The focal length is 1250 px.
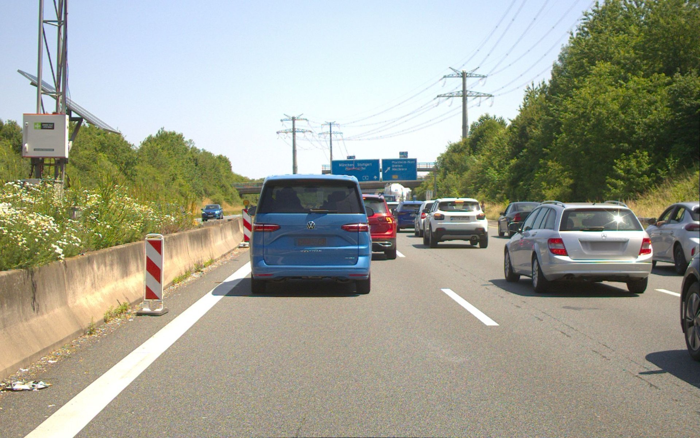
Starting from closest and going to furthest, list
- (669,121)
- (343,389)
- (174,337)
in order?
(343,389), (174,337), (669,121)

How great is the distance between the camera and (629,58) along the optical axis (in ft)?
250

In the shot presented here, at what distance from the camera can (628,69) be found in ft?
250

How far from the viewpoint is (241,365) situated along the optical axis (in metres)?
11.2

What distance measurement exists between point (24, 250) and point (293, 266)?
24.9 ft

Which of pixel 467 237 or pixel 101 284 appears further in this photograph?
pixel 467 237

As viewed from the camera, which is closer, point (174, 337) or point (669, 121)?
point (174, 337)

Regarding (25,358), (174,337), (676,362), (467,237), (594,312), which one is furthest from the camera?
(467,237)

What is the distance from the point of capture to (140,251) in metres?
18.1

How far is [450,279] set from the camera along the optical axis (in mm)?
23246

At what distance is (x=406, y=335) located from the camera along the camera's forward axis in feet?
45.2

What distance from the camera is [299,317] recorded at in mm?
15834

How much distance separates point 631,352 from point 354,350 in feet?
9.08

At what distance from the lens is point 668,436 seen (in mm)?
8012

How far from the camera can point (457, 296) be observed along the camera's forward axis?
19.3 m

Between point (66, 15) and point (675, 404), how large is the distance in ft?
37.6

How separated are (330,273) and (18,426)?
10.7m

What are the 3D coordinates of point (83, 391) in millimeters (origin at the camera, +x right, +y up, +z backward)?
(-2063, -1370, -9746)

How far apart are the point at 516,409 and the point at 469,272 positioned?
16961 mm

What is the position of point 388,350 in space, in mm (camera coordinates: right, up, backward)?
(410, -1350, -12449)

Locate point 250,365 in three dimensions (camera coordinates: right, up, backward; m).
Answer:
(-0.88, -1.36, -11.29)

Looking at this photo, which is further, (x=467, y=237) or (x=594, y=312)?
(x=467, y=237)

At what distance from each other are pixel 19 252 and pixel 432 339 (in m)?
4.46
